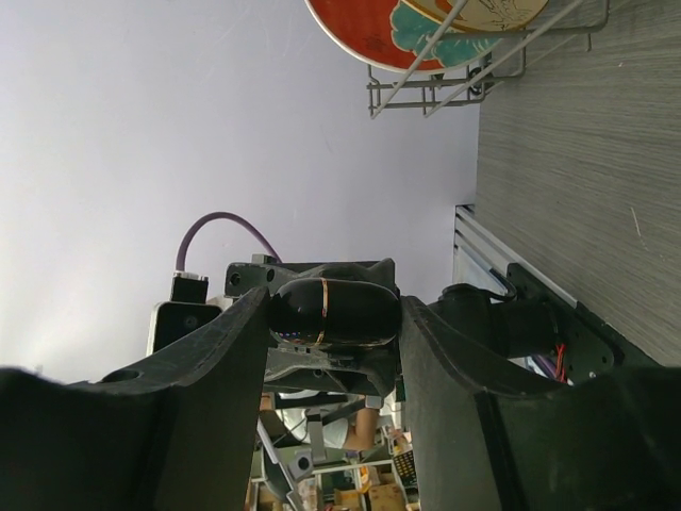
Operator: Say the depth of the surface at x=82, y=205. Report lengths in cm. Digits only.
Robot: 65.2
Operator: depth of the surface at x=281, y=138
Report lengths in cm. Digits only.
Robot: 64.8
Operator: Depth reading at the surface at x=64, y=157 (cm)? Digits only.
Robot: 62.1
